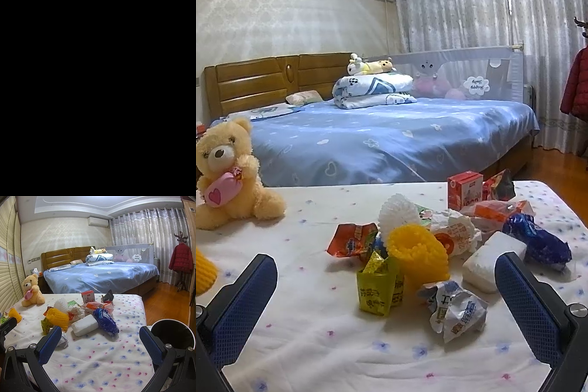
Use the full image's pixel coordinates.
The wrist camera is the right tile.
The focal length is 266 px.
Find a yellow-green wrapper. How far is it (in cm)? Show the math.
Pixel: (379, 282)
Opposite edges: (356, 283), (403, 283)
Apparent span = 403 - 356 = 47 px
Physical span ≈ 4.9 cm
Depth = focal length · physical span / apparent span = 266 · 4.9 / 47 = 27.7 cm
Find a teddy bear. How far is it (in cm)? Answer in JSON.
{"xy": [229, 178], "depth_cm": 40.8}
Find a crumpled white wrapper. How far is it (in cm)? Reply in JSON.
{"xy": [453, 308], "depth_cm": 22.1}
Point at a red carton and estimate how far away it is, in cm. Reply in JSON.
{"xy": [464, 190], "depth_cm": 36.7}
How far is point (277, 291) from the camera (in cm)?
28.9
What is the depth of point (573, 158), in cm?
209.0
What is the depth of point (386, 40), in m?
3.206
